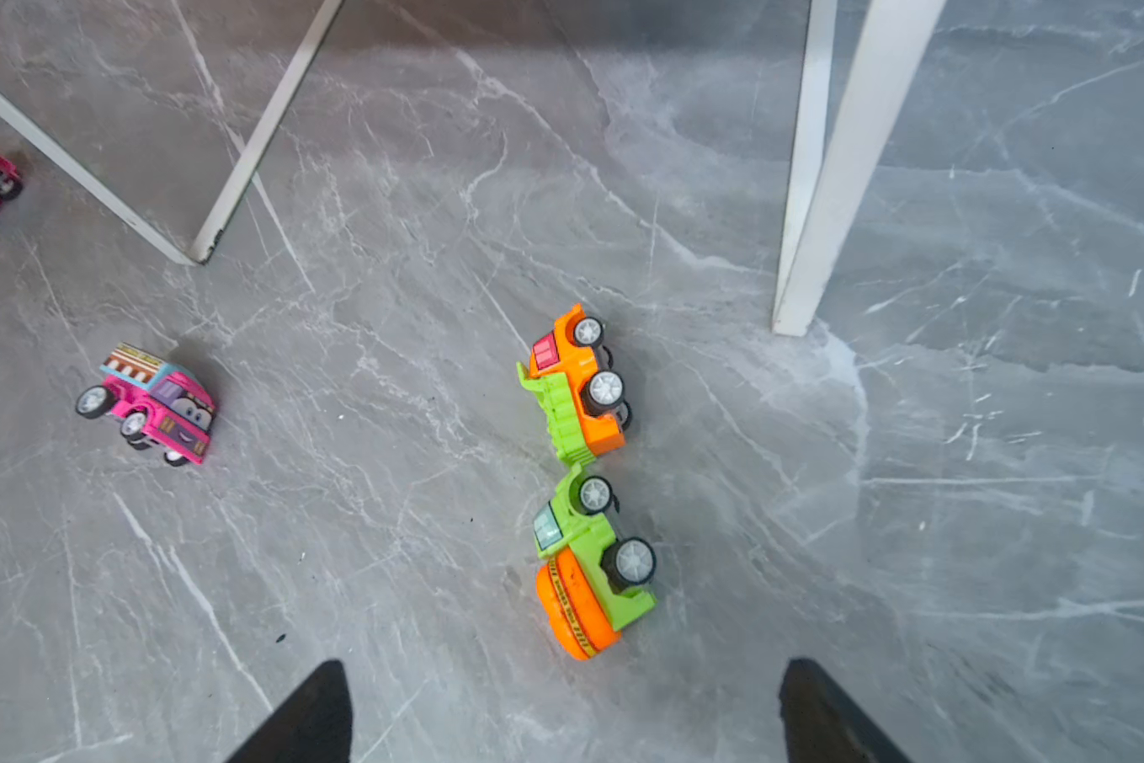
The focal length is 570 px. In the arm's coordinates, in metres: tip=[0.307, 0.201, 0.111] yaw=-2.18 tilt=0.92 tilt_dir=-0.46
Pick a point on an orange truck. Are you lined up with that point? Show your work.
Orange truck: at (577, 383)
Spot straight below the gripper: (618, 668)
Gap right in the image ≈ -0.008 m
Gap up in the image ≈ 0.083 m
Image right, in the arm's axes = (cos(yaw), sin(yaw)) = (cos(-2.18), sin(-2.18)) = (-0.572, -0.820)
Image up, in the arm's axes = (-sin(yaw), cos(yaw)) = (0.820, -0.572)
Move = gap right × image right + gap up × image up = -0.008 × (-0.572, -0.820) + 0.083 × (0.820, -0.572) = (0.073, -0.041) m
Target = tip + move = (0.307, 0.201) + (0.073, -0.041) = (0.380, 0.160) m
Length of the move = √(0.073² + (-0.041)²) = 0.084 m
Lined up (within 0.02 m)? 0.084 ≥ 0.02, so no
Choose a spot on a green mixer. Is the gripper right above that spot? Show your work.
Green mixer: at (589, 567)
Spot straight below the gripper: (618, 668)
Gap right in the image ≈ -0.005 m
Gap up in the image ≈ 0.026 m
Image right, in the arm's axes = (cos(yaw), sin(yaw)) = (cos(-2.18), sin(-2.18)) = (-0.572, -0.820)
Image up, in the arm's axes = (-sin(yaw), cos(yaw)) = (0.820, -0.572)
Move = gap right × image right + gap up × image up = -0.005 × (-0.572, -0.820) + 0.026 × (0.820, -0.572) = (0.024, -0.011) m
Target = tip + move = (0.307, 0.201) + (0.024, -0.011) = (0.331, 0.190) m
Length of the move = √(0.024² + (-0.011)²) = 0.026 m
Lined up (within 0.02 m)? 0.026 ≥ 0.02, so no
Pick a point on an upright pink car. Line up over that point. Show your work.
Upright pink car: at (151, 404)
Spot straight below the gripper: (618, 668)
Gap right in the image ≈ -0.176 m
Gap up in the image ≈ 0.087 m
Image right, in the arm's axes = (cos(yaw), sin(yaw)) = (cos(-2.18), sin(-2.18)) = (-0.572, -0.820)
Image up, in the arm's axes = (-sin(yaw), cos(yaw)) = (0.820, -0.572)
Move = gap right × image right + gap up × image up = -0.176 × (-0.572, -0.820) + 0.087 × (0.820, -0.572) = (0.172, 0.095) m
Target = tip + move = (0.307, 0.201) + (0.172, 0.095) = (0.479, 0.296) m
Length of the move = √(0.172² + 0.095²) = 0.196 m
Already lined up (within 0.02 m)? 0.196 ≥ 0.02, so no
